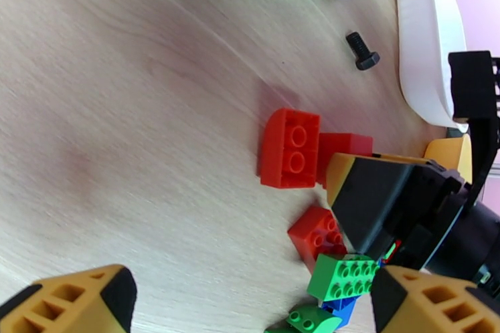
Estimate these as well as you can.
Operator: Compared with the screw at pixel (367, 59), does the red lego at pixel (288, 158) have more room between it and the photo's top edge?
Robot: yes
Operator: From the camera's view, does the screw at pixel (367, 59) add to the count of things on the gripper's right side?
Robot: yes
Operator: If the red lego at pixel (288, 158) slid into the screw at pixel (367, 59), which way would the screw at pixel (367, 59) get knocked from the camera's view, right or left?
Robot: right
